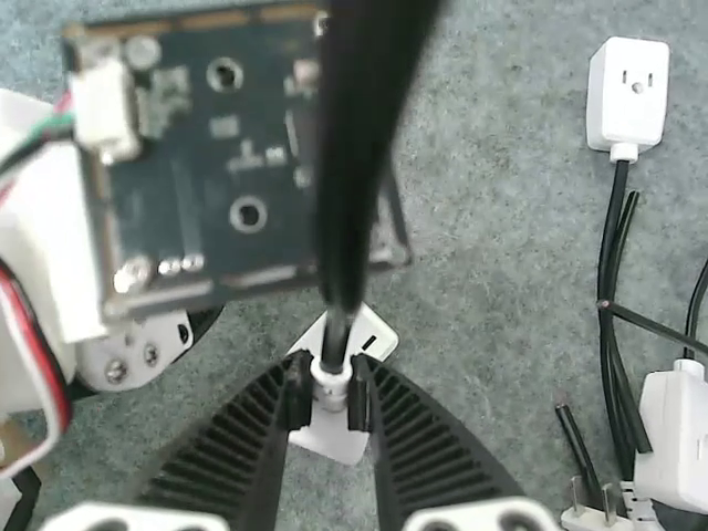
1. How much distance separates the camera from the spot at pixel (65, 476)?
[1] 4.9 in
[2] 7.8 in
[2]
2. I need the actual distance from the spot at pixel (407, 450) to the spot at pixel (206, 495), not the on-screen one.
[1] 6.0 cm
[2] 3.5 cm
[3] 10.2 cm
[2]
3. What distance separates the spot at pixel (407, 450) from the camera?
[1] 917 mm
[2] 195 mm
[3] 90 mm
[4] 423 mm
[3]
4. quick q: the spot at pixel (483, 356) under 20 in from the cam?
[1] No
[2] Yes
[2]
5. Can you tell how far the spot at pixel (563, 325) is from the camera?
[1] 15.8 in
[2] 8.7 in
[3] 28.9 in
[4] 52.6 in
[2]
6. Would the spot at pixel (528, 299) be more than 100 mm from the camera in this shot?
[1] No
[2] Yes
[2]
